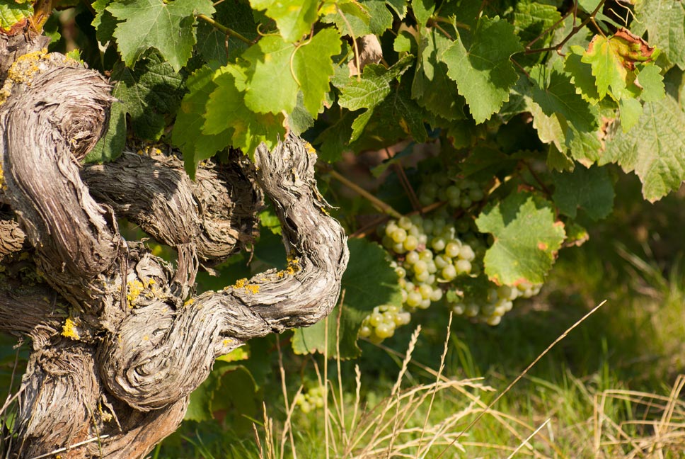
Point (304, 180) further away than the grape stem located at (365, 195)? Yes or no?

No.

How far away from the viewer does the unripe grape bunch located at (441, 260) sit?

Around 95.6 centimeters.

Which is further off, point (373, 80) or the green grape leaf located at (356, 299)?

The green grape leaf located at (356, 299).

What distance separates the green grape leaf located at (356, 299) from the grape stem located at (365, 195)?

Around 10.3 centimeters.

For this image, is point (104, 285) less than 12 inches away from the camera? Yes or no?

No.

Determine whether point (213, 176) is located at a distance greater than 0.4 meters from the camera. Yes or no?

Yes.

